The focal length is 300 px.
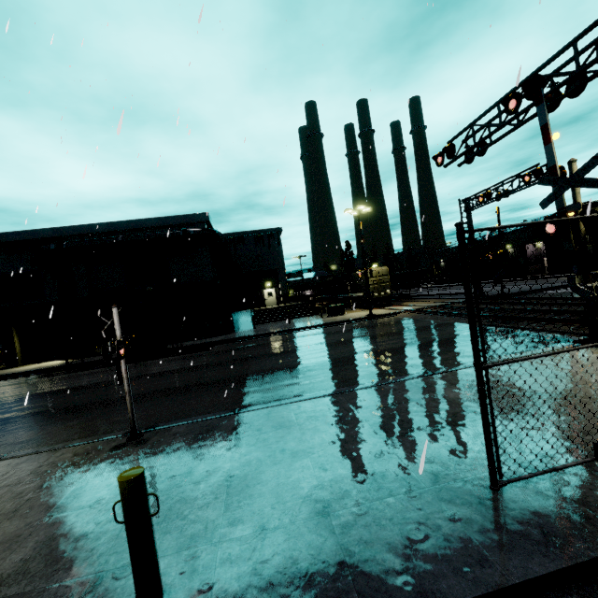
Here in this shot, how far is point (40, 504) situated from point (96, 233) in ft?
83.1

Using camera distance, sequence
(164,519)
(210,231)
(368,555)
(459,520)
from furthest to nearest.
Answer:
(210,231)
(164,519)
(459,520)
(368,555)

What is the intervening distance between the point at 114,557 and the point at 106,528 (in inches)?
24.4

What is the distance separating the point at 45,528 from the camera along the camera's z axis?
393 cm

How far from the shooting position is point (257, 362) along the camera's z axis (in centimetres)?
1384

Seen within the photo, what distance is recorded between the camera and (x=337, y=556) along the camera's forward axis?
9.50ft

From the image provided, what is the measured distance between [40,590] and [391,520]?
3625 mm

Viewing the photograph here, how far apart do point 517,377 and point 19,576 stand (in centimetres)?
874

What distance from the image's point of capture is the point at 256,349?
17.2 meters

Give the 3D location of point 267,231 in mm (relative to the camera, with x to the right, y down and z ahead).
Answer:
(-5895, -12758, 56312)

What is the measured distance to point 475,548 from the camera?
2.77 metres

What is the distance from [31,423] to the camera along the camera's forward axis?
9.41m

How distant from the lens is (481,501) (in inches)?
131

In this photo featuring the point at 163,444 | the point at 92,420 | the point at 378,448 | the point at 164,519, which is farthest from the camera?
the point at 92,420

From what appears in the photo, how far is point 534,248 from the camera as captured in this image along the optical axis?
1884 inches

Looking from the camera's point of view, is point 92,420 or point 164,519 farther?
point 92,420

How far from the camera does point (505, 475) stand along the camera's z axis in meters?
3.68

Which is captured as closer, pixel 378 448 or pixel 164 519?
pixel 164 519

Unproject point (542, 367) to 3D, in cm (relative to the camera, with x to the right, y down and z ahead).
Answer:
(582, 164, 714)

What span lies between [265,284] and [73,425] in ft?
108

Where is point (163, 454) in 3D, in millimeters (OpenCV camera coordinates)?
(-2506, 2868, 5512)

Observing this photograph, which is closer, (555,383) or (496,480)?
(496,480)

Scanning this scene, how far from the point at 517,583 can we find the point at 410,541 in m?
0.85
